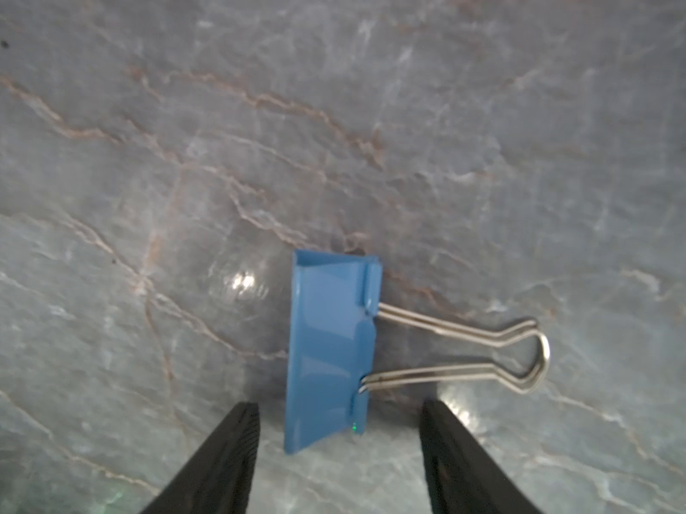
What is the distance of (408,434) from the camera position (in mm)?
101

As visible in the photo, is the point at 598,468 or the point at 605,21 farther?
the point at 598,468

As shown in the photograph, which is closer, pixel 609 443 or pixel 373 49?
pixel 373 49

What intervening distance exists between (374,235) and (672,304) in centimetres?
9.1

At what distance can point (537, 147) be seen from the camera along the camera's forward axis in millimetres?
81

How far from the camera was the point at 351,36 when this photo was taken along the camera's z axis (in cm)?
7.7

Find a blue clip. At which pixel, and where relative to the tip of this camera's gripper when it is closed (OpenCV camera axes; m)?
(329, 347), offset (-0.001, -0.025, -0.013)

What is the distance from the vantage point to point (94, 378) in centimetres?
10.0

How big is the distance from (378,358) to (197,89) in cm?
9.4

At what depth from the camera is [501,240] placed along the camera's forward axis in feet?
0.283

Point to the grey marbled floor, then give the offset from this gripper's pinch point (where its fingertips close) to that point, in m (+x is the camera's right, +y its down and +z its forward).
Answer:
[142, 178], offset (-0.058, -0.072, -0.010)

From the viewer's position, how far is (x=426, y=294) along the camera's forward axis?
0.090m

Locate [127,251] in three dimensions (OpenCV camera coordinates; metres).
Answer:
(-0.069, -0.002, 0.090)

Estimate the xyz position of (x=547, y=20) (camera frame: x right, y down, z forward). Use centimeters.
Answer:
(5.2, -5.7, 7.5)

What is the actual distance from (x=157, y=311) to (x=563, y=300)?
12.9 centimetres

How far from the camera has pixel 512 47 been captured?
0.251 feet

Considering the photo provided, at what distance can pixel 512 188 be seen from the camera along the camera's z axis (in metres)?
0.083

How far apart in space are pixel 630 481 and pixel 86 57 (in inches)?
8.41
